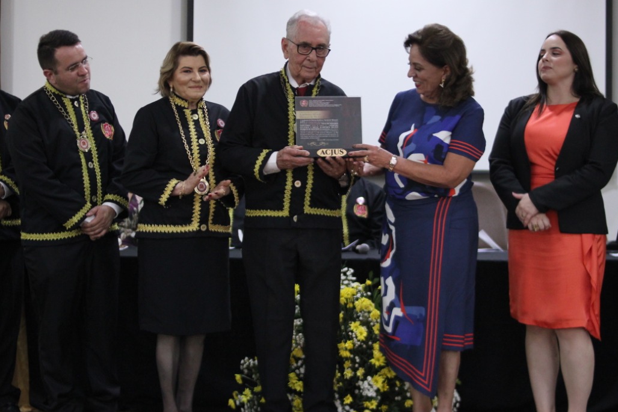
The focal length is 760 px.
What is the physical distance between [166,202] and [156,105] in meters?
0.41

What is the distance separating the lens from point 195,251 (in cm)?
305

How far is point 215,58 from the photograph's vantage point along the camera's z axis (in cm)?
572

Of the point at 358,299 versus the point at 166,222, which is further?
the point at 358,299

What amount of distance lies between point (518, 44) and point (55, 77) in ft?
11.7

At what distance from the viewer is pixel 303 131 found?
9.39 feet

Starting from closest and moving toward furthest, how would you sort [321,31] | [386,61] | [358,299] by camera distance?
[321,31]
[358,299]
[386,61]

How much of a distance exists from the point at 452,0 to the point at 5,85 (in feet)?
11.3

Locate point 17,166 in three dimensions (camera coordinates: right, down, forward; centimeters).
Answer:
(-123, -17, 319)

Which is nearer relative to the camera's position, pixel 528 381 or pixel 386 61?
pixel 528 381

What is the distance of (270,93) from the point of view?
3.07 m

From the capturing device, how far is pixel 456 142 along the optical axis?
9.53ft

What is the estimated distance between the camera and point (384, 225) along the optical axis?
3141mm

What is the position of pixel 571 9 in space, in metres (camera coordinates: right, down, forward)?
(1.89, -1.42, 5.56)

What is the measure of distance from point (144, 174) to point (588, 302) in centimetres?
184

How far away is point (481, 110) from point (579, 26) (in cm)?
306

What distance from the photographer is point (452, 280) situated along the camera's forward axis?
2.95 m

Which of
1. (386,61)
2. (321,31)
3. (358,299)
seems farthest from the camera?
(386,61)

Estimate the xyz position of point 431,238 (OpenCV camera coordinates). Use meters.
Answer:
(0.47, 0.12, 2.93)

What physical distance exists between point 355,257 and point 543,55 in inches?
53.7

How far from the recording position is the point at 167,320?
9.87ft

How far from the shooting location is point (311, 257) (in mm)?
3013

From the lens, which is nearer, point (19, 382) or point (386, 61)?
point (19, 382)
